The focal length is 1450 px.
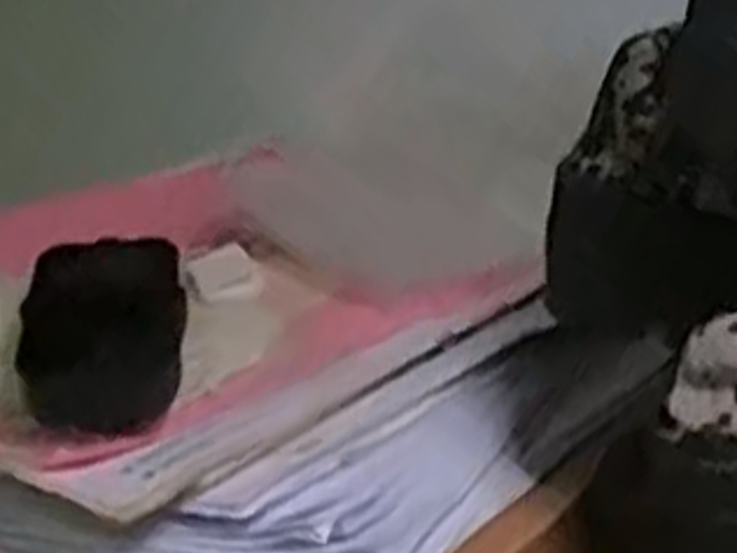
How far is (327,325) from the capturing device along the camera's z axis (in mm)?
541

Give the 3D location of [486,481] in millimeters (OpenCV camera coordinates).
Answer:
(38, 66, 472)

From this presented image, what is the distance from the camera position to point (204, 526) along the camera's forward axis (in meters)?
0.43

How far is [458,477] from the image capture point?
0.47 m

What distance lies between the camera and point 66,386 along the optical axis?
0.45 meters

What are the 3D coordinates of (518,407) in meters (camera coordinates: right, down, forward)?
(0.052, 0.045, 0.508)

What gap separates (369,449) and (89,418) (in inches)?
3.56

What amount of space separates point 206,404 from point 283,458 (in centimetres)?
3.1

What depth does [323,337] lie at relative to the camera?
20.86 inches

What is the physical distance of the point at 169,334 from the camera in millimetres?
461

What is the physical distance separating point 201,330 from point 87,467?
95 millimetres

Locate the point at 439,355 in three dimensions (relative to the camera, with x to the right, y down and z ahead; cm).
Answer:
(2.5, 2.8, 51.5)

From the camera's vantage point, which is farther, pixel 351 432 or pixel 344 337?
pixel 344 337

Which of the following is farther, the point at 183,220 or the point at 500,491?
the point at 183,220

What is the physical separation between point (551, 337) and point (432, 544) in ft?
0.41

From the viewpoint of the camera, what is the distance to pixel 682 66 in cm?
37.8

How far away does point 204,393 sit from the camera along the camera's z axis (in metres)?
0.46

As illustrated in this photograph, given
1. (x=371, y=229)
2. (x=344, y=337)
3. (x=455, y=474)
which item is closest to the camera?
(x=455, y=474)

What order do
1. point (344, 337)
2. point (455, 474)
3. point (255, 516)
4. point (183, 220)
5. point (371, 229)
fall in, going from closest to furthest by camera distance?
point (255, 516)
point (455, 474)
point (344, 337)
point (183, 220)
point (371, 229)

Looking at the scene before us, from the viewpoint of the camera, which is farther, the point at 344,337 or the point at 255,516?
the point at 344,337

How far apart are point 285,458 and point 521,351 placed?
0.11m

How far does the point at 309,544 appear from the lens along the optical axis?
41.4 cm

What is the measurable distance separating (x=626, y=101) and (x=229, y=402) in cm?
15.7
